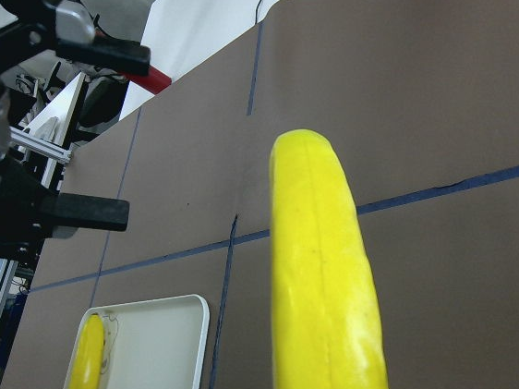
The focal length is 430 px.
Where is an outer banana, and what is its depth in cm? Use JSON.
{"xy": [331, 380], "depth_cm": 9.9}
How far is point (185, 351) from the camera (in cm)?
56.7
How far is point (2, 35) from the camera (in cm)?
18.6
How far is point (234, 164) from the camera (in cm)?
64.2
